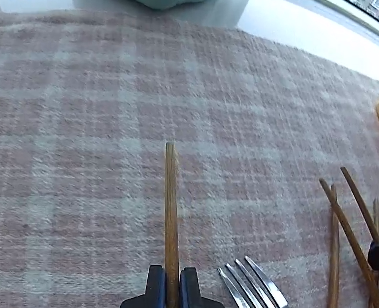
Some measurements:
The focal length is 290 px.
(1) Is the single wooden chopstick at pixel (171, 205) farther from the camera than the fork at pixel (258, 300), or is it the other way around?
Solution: The single wooden chopstick.
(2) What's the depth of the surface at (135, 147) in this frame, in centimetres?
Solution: 16.9 cm.
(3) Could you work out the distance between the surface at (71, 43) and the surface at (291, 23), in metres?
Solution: 0.290 m.
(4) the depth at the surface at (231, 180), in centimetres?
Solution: 17.8 cm.
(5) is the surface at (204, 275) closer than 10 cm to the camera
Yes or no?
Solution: No.
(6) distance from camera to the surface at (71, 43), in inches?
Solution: 8.0 in.
